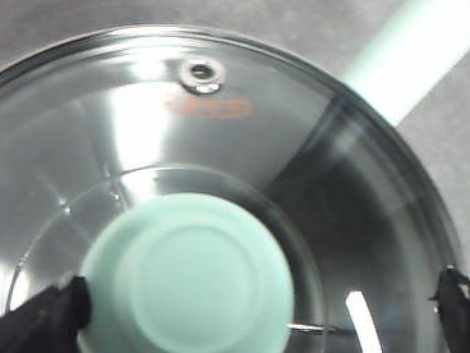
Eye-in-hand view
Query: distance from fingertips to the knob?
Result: approx. 19 millimetres
